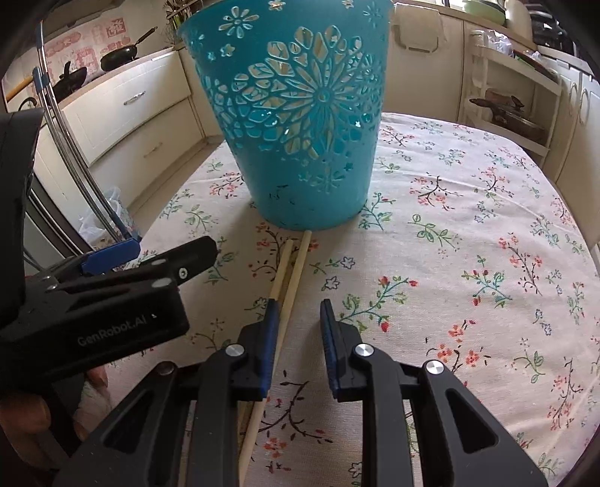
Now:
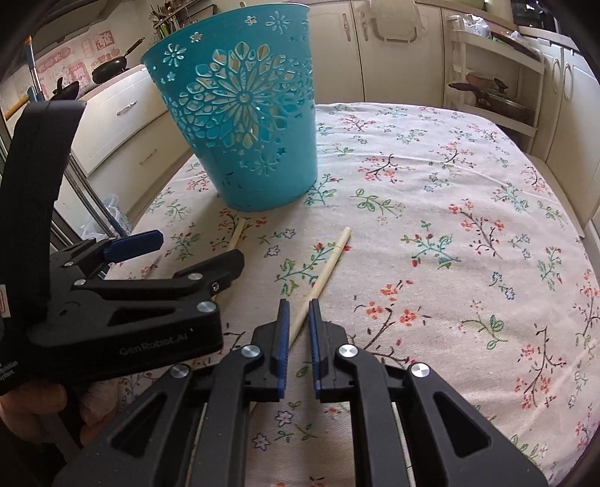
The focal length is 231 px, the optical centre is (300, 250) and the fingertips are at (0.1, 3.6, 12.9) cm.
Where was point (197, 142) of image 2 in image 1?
[244, 143]
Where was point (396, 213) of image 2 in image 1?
[454, 246]
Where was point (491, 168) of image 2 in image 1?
[526, 199]
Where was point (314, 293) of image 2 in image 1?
[385, 337]
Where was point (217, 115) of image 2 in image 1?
[284, 112]
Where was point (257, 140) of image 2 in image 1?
[326, 150]
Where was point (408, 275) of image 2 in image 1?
[471, 315]
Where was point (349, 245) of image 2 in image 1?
[415, 280]
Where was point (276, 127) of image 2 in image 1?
[350, 138]
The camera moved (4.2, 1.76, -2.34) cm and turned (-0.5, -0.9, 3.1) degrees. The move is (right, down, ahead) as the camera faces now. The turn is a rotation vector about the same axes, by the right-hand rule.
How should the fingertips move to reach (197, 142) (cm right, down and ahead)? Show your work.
In image 1: (244, 143)
Lens distortion: too large to triangulate
Estimated depth ≈ 14.2 cm
Right of the camera ≈ -7.5 cm
Down from the camera ≈ -7.8 cm
Offset = (right, down, depth) - fingertips = (-7.5, -7.8, 14.2) - (0.1, 3.6, 12.9) = (-7.6, -11.4, 1.3) cm
Between the fingers? no
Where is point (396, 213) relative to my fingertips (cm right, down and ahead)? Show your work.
In image 1: (454, 246)
Lens distortion: too large to triangulate
Estimated depth ≈ 16.4 cm
Right of the camera ≈ 7.3 cm
Down from the camera ≈ -2.8 cm
Offset = (right, down, depth) - fingertips = (7.3, -2.8, 16.4) - (0.1, 3.6, 12.9) = (7.2, -6.4, 3.5) cm
Between the fingers? no
